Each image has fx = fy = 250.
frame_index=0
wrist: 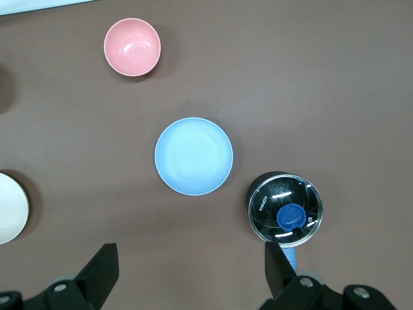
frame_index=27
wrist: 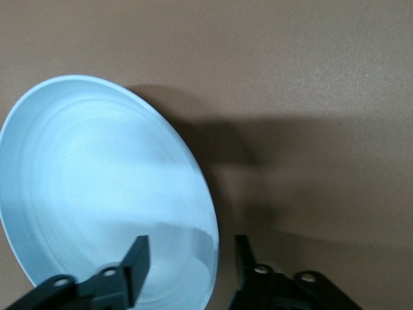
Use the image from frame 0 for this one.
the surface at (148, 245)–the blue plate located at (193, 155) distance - 276 mm
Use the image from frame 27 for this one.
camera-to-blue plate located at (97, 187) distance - 197 mm
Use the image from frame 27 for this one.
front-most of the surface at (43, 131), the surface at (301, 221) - The surface at (301, 221)
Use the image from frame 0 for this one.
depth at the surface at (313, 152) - 641 mm
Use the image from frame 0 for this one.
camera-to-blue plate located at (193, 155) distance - 648 mm
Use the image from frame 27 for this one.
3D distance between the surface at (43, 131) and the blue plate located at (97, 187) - 61 mm
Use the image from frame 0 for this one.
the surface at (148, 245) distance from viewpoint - 674 mm
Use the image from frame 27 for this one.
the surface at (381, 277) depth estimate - 143 mm
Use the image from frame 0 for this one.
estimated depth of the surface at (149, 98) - 644 mm
